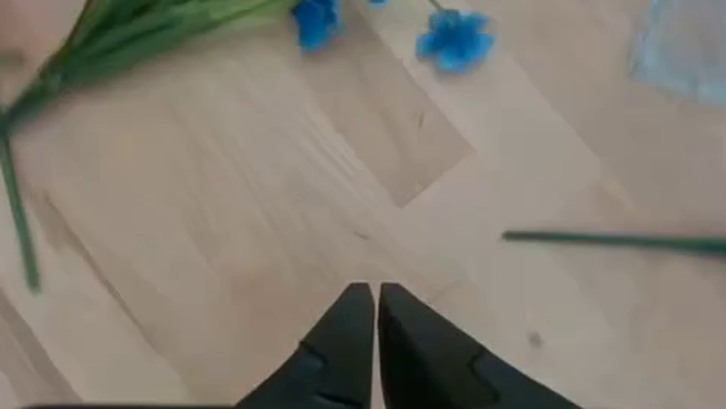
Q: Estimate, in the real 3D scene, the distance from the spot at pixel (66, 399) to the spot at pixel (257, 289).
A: Around 4.4 inches.
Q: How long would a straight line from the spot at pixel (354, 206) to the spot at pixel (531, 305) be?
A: Just about 4.0 inches.
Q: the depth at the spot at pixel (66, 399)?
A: The spot at pixel (66, 399) sits about 9.4 inches away.
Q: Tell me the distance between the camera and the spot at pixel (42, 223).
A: 9.6 inches or so.
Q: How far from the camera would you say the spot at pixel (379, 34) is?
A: Around 10.3 inches.
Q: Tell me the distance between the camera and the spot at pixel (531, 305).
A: It's 10.0 inches away.
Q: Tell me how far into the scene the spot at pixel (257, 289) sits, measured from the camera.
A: Somewhere near 9.8 inches.
